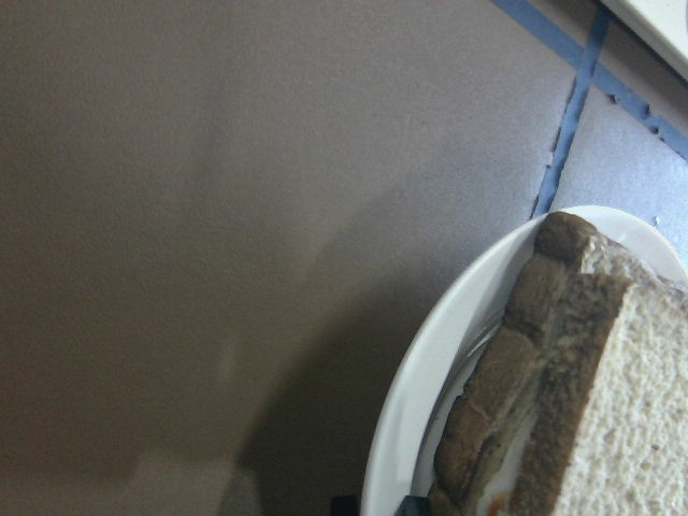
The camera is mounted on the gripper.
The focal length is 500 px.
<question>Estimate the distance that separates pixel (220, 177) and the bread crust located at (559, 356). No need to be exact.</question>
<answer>The vector from pixel (220, 177) to the bread crust located at (559, 356) has a length of 11 centimetres.</answer>
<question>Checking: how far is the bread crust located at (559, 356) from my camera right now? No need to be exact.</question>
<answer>Looking through the camera, the bread crust located at (559, 356) is about 14 centimetres away.</answer>
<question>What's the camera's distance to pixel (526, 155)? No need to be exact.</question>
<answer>The camera is separated from pixel (526, 155) by 20 centimetres.</answer>
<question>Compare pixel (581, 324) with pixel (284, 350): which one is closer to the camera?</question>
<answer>Pixel (581, 324) and pixel (284, 350) differ in depth, and the closer of them is pixel (581, 324).</answer>
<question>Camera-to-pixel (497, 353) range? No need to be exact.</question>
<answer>The distance from the camera to pixel (497, 353) comes out to 15 centimetres.</answer>
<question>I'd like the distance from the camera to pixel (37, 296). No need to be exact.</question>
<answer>Measured from the camera, pixel (37, 296) is 13 centimetres away.</answer>
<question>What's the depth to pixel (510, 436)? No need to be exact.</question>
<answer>Pixel (510, 436) is at a depth of 14 centimetres.</answer>
